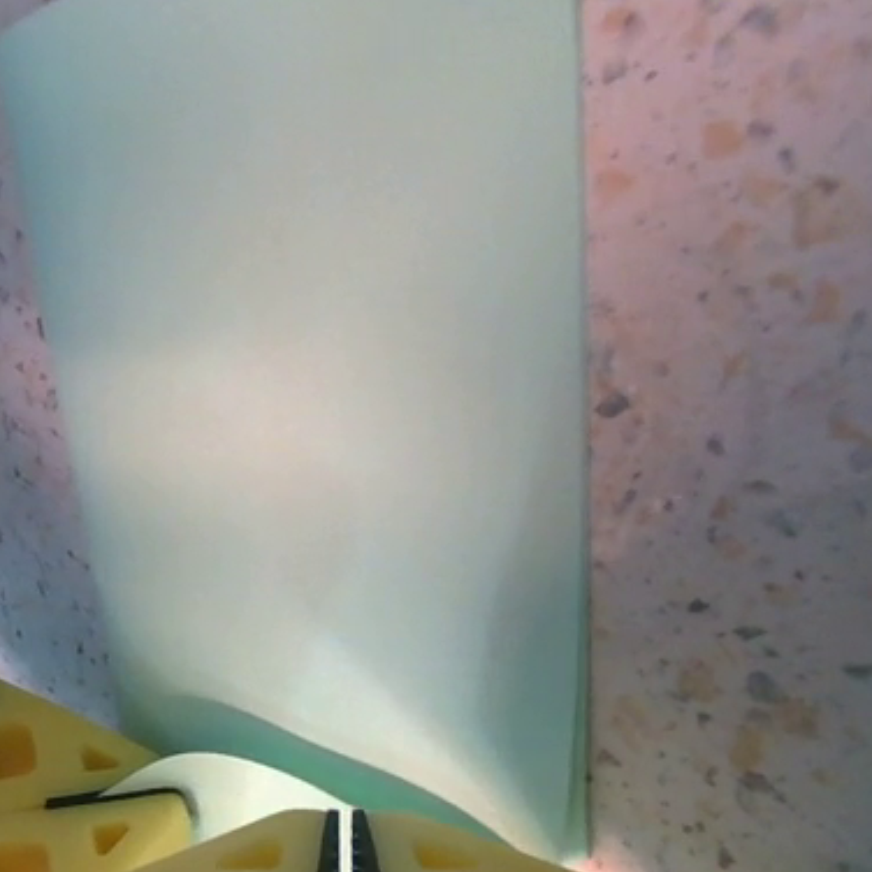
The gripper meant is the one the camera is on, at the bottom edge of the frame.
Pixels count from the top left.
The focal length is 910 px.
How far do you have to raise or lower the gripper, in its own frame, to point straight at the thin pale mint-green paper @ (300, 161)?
6 centimetres up

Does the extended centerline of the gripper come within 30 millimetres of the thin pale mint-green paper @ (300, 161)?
no

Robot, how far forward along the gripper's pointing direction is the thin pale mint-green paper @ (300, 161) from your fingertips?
4 centimetres

